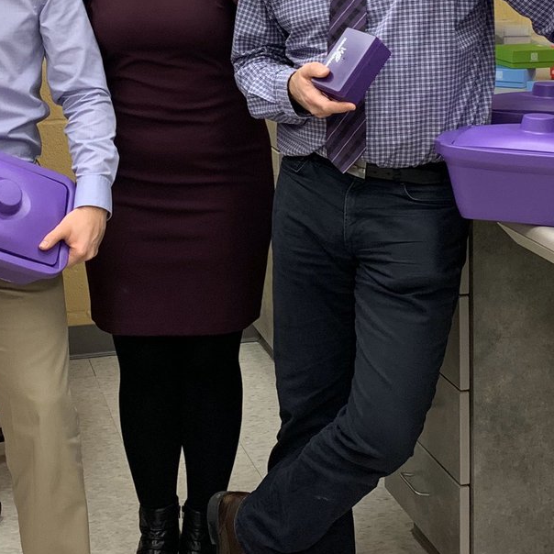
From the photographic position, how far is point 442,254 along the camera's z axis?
82.4 inches

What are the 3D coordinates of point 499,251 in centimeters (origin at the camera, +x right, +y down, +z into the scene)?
(39, -5, 231)

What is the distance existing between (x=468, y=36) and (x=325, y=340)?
22.2 inches

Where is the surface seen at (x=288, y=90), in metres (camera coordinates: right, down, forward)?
(0.02, -0.29, 2.02)

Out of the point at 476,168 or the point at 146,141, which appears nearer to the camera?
the point at 476,168

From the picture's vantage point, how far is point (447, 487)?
250cm

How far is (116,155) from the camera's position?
86.2 inches

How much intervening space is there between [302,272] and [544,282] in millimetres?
473

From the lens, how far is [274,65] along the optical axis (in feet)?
6.97

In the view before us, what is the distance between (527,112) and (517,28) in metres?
1.03

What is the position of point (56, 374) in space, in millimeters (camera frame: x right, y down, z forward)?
(-388, 172, 2251)

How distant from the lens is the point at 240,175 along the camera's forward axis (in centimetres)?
235

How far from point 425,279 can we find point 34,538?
84 centimetres

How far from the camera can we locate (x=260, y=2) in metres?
2.17

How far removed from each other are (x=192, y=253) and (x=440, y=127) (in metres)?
0.55

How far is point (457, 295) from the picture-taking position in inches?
85.7

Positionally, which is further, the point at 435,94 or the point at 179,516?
the point at 179,516

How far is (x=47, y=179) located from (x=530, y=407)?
0.98 metres

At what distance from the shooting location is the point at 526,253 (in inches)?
91.4

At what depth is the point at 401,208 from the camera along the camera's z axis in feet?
6.75
